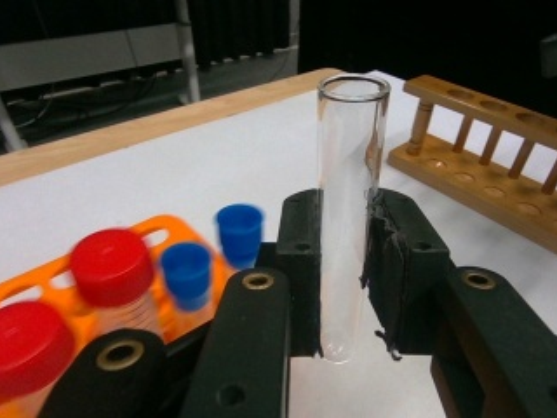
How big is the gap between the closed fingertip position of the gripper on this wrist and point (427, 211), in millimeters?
235

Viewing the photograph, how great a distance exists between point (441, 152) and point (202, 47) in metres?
2.135

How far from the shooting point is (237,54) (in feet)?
7.810

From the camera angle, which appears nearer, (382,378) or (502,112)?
(382,378)

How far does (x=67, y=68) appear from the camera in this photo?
1.528m

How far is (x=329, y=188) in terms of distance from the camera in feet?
0.265

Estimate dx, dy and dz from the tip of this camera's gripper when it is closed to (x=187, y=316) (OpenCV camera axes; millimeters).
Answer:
(-50, 28, 18)

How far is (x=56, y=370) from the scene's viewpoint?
9.5 cm

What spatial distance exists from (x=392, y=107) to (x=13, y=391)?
481 mm

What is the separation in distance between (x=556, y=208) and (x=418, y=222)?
11.86 inches

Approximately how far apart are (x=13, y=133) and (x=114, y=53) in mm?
489

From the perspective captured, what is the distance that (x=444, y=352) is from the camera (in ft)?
0.231

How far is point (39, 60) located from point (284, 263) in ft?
5.652

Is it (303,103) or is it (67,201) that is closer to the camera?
(67,201)

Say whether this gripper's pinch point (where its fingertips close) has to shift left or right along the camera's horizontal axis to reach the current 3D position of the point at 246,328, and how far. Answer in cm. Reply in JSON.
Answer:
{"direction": "left", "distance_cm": 2.4}

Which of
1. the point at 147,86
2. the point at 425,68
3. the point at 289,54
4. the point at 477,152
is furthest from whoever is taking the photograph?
the point at 289,54

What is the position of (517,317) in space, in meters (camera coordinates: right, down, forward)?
(0.039, 0.018, 0.058)

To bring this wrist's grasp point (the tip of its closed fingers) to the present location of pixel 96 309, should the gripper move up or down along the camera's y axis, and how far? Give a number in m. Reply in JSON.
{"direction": "down", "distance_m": 0.018}

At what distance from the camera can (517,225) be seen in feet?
0.968

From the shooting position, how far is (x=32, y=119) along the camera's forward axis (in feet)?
5.714

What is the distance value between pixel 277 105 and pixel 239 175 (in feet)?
0.529

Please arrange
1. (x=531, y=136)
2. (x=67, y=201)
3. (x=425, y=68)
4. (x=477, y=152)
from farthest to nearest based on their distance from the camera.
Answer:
(x=425, y=68) → (x=477, y=152) → (x=67, y=201) → (x=531, y=136)

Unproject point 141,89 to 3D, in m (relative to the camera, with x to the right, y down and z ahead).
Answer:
(-0.717, -0.631, 2.062)

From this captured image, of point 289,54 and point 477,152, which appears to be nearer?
point 477,152

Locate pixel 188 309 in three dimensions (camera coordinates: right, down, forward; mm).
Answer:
(-29, 33, 127)

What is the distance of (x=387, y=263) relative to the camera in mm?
82

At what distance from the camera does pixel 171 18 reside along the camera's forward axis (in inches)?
77.64
